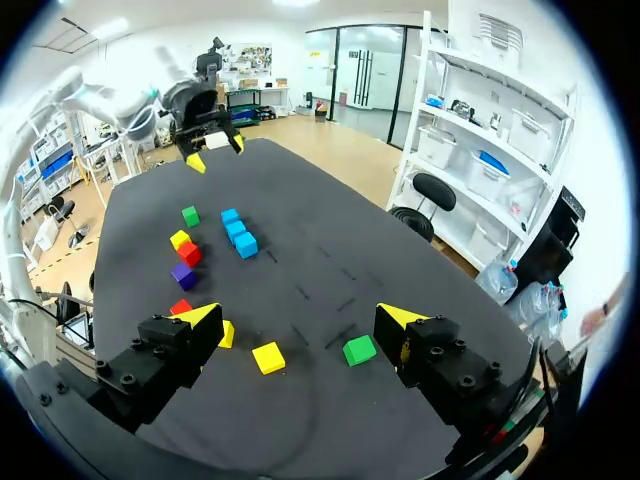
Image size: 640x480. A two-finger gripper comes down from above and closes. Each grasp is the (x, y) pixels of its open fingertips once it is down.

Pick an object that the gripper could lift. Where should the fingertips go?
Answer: [[227, 248], [255, 235]]

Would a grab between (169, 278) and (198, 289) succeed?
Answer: Yes

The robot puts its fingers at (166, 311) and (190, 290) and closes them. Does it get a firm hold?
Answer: No

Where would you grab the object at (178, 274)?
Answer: [[173, 289], [198, 270]]

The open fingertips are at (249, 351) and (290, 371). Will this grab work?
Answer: Yes

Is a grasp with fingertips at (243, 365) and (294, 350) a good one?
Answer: Yes

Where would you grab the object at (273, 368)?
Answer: [[251, 367], [288, 353]]

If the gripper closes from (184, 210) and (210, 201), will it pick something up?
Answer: No

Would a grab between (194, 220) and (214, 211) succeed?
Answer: No

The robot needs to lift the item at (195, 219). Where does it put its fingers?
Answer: [[181, 224], [201, 215]]

